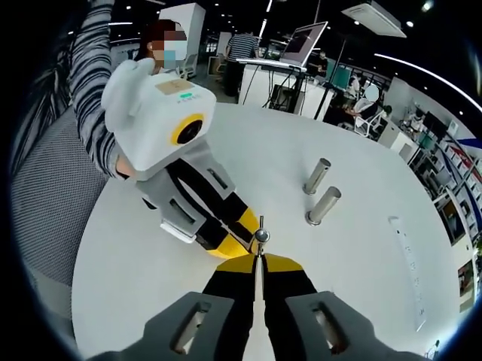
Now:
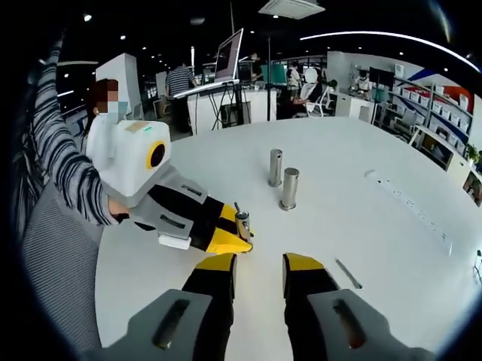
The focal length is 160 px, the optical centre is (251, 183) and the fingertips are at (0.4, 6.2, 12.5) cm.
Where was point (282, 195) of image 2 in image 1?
[313, 209]
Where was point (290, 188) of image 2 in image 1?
[325, 206]
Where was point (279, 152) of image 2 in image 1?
[328, 164]
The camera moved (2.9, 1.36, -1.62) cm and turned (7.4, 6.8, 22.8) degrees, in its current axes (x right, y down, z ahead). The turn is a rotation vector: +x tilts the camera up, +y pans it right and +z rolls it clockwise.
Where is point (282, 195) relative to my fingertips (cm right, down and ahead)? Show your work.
Same point in image 1: (313, 209)
Lens distortion: too large to triangulate
Depth ≈ 23.2 cm
Right of the camera ≈ 4.7 cm
Down from the camera ≈ 1.8 cm
From the fingertips = (right, down, depth) - fingertips = (4.7, 1.8, 23.2) - (0.4, 6.2, 12.5) = (4.3, -4.4, 10.7) cm
Between the fingers? no
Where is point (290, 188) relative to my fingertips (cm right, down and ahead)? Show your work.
Same point in image 1: (325, 206)
Lens distortion: too large to triangulate
Depth ≈ 21.4 cm
Right of the camera = (x - centre x) × depth / focal length = (290 - 251) × 21.4 / 160 = 5.2 cm
Down from the camera = (y - centre y) × depth / focal length = (188 - 183) × 21.4 / 160 = 0.7 cm
From the fingertips = (right, down, depth) - fingertips = (5.2, 0.7, 21.4) - (0.4, 6.2, 12.5) = (4.8, -5.5, 8.9) cm
Between the fingers? no
